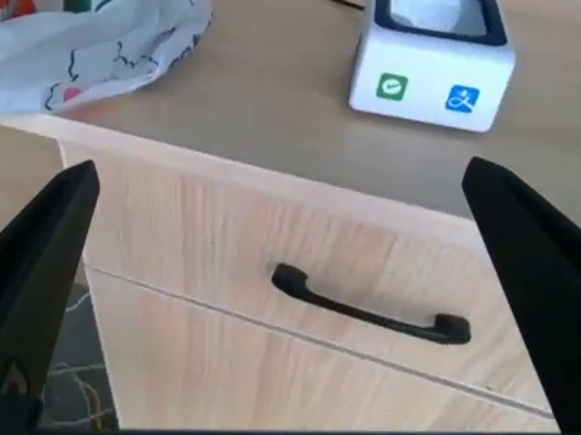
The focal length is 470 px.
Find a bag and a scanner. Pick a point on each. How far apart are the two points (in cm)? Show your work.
Bag: pixel (6, 33), depth: about 22.4 cm
Scanner: pixel (434, 57), depth: about 29.9 cm
Offset across the image: about 23.4 cm
Depth offset = 29.9 - 22.4 = 7.5 cm
Total distance = sqrt(offset across the image^2 + depth offset^2) = sqrt(23.4^2 + 7.5^2) = 24.6 cm
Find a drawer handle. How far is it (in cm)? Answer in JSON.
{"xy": [369, 312], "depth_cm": 30.4}
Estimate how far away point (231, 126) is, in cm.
31.4
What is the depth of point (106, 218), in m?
0.35
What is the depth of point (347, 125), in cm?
32.7
